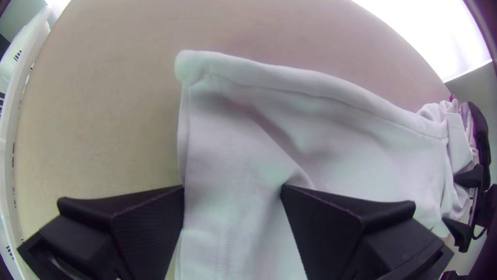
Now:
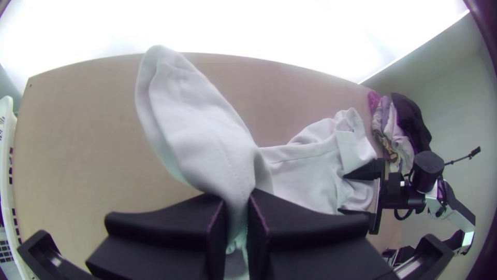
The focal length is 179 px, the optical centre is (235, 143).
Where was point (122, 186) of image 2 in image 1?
[208, 110]
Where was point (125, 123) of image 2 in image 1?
[230, 12]
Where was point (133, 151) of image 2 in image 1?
[244, 52]
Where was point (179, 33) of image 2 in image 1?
out of view
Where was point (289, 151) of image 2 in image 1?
[423, 123]
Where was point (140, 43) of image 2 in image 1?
out of view
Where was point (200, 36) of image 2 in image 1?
out of view
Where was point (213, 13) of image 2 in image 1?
out of view
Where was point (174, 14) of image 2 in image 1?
out of view
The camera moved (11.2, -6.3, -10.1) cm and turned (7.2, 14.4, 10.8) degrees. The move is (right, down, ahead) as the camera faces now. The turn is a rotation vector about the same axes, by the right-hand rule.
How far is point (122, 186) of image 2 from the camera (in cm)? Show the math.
In image 1: (208, 110)
Lens distortion: too large to triangulate
Depth ≈ 21.1 cm
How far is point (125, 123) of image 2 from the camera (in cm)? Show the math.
In image 1: (230, 12)
Lens distortion: too large to triangulate
Depth ≈ 23.4 cm
